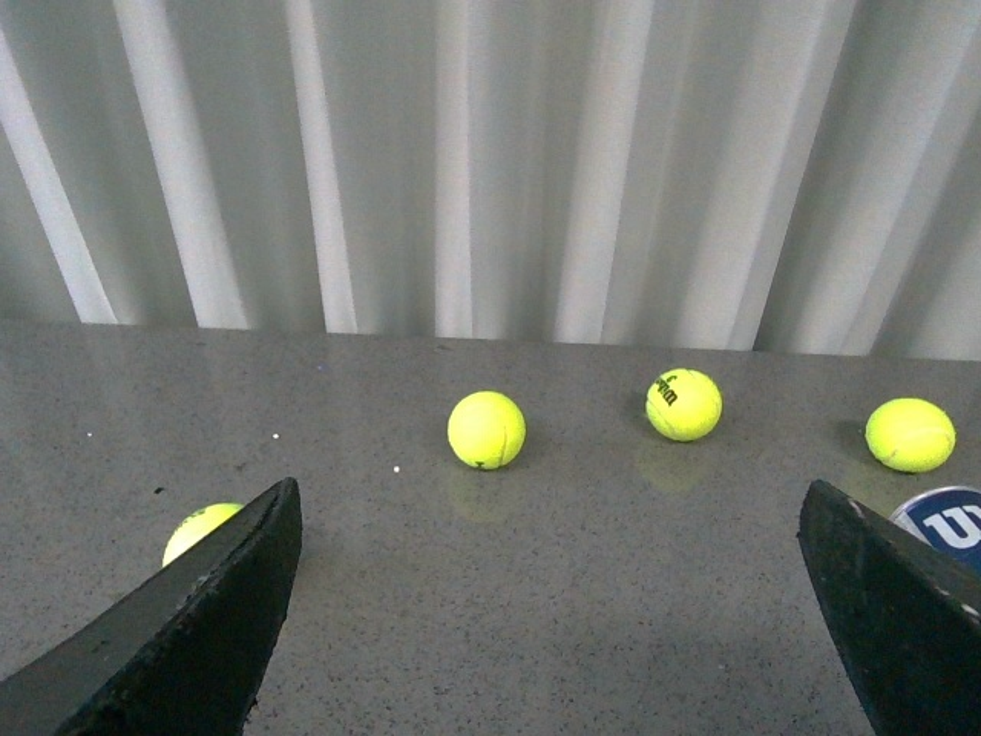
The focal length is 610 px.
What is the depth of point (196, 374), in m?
0.642
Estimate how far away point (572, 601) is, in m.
0.417
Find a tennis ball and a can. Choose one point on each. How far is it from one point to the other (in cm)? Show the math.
Tennis ball: at (911, 436), depth ≈ 52.9 cm
Can: at (941, 517), depth ≈ 33.7 cm
Gap in the image plane ≈ 11.9 cm
Depth gap = 52.9 - 33.7 = 19.2 cm
Straight-line distance = √(gap in the image plane² + depth gap²) = √(11.9² + 19.2²) = 22.6 cm
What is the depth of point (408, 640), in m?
0.385
